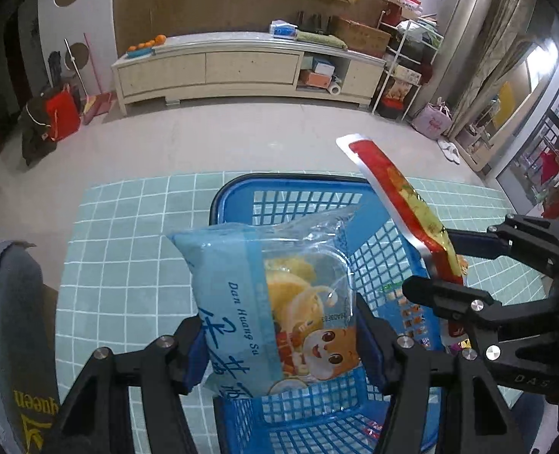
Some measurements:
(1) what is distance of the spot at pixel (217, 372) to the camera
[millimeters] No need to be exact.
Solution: 90 millimetres
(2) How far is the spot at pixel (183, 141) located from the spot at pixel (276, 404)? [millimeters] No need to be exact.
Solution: 1159 millimetres
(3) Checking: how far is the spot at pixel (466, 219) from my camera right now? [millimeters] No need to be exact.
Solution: 420 millimetres
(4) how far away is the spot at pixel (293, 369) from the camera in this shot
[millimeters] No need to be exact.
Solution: 95 millimetres
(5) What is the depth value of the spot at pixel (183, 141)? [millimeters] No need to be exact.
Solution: 1054 millimetres
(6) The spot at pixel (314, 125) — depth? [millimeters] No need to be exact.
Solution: 1262 millimetres
